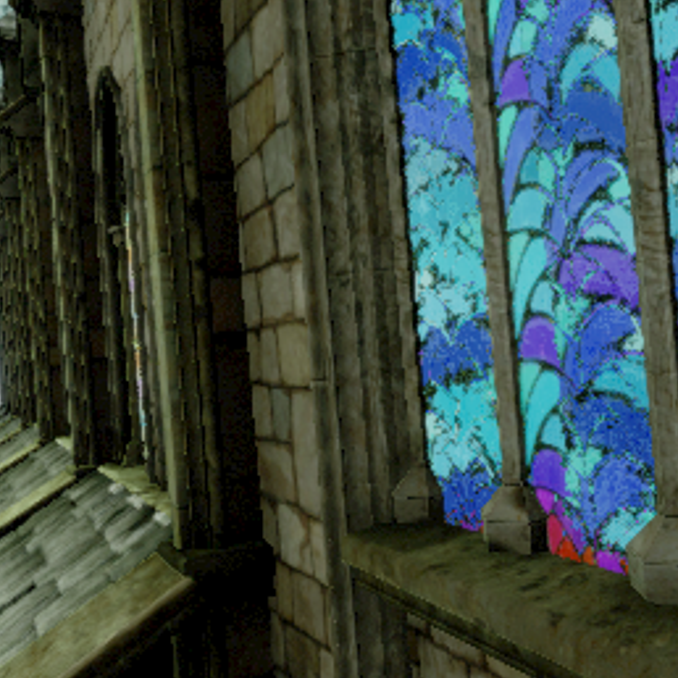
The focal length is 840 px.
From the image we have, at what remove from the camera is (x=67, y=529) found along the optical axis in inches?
335

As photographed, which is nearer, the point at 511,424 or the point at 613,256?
the point at 511,424

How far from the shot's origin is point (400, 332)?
14.2 feet

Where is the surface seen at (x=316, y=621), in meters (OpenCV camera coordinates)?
(-0.11, 1.56, 4.68)

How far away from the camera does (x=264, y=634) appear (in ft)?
17.9

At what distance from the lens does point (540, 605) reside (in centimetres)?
286

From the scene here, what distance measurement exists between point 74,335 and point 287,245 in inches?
274

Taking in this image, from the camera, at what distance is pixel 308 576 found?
15.6 ft

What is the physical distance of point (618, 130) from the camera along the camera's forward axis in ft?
70.2

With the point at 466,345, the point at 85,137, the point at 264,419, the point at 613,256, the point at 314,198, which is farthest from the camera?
the point at 613,256

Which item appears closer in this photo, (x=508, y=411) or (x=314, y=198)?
(x=508, y=411)

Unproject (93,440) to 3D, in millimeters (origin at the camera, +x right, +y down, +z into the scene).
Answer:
(-3038, 1272, 10854)

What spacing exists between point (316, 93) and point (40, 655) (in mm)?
3679

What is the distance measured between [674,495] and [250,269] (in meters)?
3.25

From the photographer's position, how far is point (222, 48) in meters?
5.53

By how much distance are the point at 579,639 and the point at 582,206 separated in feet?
82.8

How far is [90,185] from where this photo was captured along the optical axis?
11038 millimetres

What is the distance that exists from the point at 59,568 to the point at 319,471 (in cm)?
383

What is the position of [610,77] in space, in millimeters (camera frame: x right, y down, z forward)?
(6822, -6504, 20411)

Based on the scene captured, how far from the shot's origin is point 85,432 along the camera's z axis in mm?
10917

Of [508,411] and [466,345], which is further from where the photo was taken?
[466,345]

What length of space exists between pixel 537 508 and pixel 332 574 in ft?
4.64

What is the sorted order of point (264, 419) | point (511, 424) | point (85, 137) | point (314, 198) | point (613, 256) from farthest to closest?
point (613, 256) > point (85, 137) > point (264, 419) > point (314, 198) > point (511, 424)
